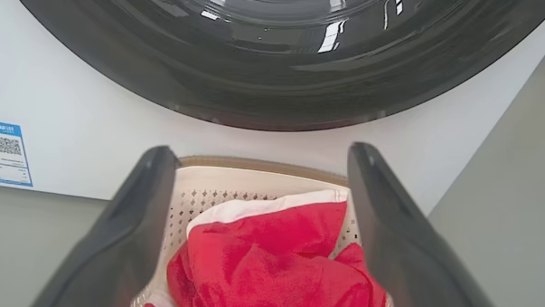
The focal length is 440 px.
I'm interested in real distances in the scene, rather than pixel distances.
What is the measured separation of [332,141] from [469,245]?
348 millimetres

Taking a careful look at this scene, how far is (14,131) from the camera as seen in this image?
50.2 centimetres

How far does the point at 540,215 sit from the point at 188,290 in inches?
26.20

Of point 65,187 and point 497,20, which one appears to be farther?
point 65,187

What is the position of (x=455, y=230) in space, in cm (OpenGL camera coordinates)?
(29.3, -12.2, -71.6)

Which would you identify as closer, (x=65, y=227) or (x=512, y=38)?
(x=512, y=38)

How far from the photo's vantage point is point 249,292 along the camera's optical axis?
1.415ft

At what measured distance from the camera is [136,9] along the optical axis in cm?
39.2

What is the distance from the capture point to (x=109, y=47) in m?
0.400

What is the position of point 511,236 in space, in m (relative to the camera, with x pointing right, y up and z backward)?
(0.404, -0.140, -0.759)

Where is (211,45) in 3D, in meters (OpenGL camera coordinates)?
(-0.058, 0.103, -0.414)

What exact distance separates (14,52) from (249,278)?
327 millimetres

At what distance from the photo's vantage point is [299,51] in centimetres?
41.9

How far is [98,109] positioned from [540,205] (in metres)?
0.798

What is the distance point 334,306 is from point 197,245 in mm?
150

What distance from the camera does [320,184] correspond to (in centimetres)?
53.5

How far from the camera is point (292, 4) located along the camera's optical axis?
1.372ft

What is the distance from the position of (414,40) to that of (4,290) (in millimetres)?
498

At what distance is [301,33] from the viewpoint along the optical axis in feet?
1.376

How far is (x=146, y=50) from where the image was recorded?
40.8cm
